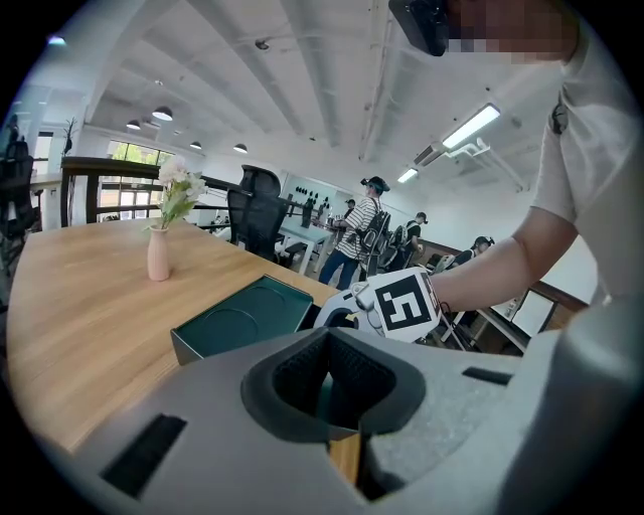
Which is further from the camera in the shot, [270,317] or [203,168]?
[203,168]

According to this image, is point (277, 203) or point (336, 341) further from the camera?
point (277, 203)

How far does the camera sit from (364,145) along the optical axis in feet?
12.500

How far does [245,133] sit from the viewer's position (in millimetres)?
4680

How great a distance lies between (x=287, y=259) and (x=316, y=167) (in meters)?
5.181

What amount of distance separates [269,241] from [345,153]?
546.5 centimetres

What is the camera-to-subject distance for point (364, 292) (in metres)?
0.184

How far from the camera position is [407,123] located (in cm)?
235.6

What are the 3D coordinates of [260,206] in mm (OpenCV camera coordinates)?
(-399, -308, 902)

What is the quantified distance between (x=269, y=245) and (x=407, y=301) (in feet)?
3.336

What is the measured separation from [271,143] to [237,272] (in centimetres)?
649.0

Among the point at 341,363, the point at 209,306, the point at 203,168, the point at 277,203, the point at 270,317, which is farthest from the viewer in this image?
the point at 203,168

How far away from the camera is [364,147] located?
155.04 inches

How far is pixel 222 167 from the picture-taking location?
4992 mm

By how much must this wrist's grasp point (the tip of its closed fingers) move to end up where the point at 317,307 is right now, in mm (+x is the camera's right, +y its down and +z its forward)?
(-22, 77, 258)

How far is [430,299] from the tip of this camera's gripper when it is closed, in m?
0.101

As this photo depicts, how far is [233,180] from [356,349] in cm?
694.5

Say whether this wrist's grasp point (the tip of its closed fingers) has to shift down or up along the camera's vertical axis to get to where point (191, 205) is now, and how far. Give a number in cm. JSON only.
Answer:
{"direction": "up", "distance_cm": 18.1}

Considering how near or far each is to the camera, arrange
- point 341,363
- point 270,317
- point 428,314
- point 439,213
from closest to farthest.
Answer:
point 341,363 < point 428,314 < point 270,317 < point 439,213

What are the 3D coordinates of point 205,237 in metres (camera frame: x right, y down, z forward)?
(-0.546, -0.080, 0.606)

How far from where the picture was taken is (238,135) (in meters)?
4.659

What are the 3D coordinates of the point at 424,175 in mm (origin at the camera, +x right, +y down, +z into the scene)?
(3156, -2492, 3931)

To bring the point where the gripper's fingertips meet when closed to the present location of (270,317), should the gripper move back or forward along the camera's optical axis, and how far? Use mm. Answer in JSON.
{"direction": "forward", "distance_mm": 144}

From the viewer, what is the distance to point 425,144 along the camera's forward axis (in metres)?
2.714

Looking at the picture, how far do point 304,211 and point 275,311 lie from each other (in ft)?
9.695

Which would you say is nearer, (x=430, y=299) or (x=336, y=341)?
(x=336, y=341)

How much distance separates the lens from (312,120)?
3.708 metres
